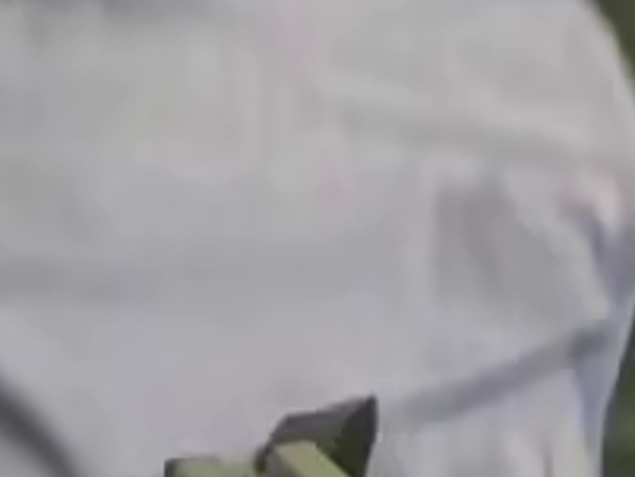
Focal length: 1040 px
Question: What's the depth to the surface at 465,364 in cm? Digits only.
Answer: 33.3

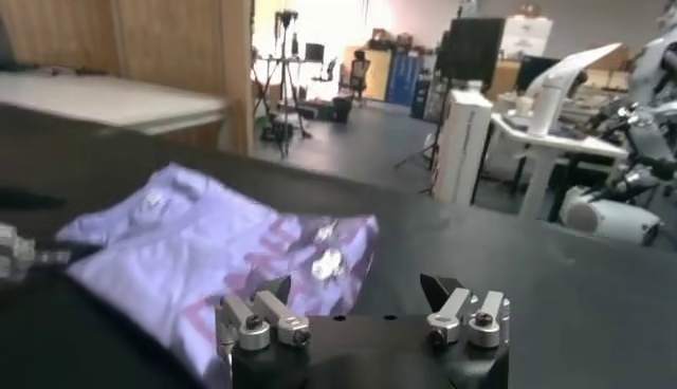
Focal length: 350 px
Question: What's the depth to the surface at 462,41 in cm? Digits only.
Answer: 193.2

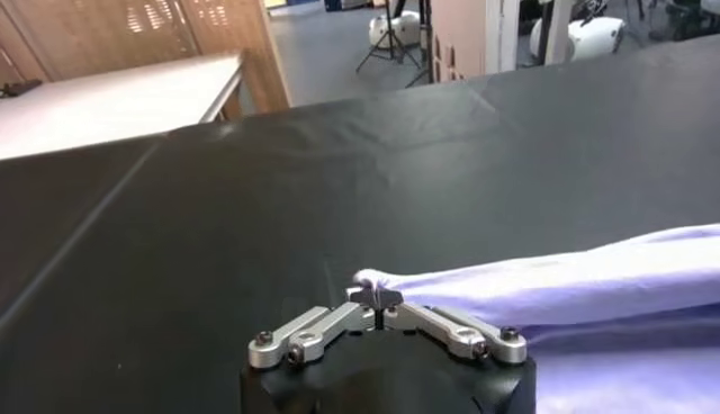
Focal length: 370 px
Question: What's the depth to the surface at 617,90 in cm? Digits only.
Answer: 49.8

